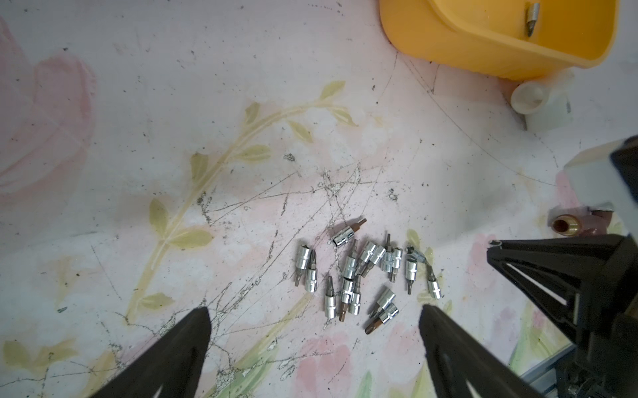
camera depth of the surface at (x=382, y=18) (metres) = 0.205
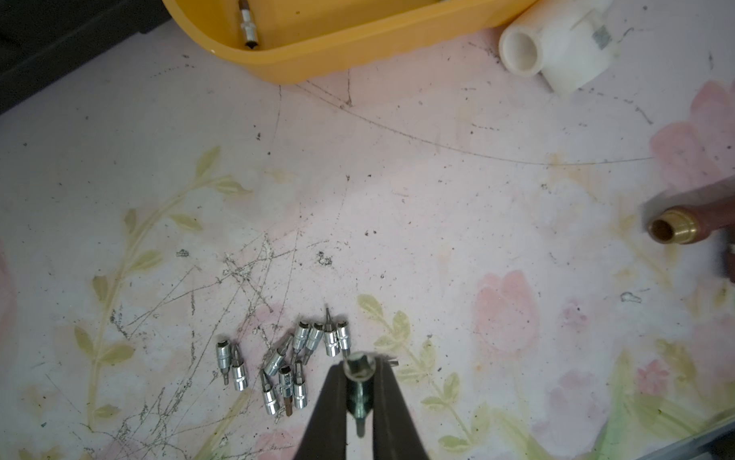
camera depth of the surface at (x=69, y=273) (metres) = 0.205
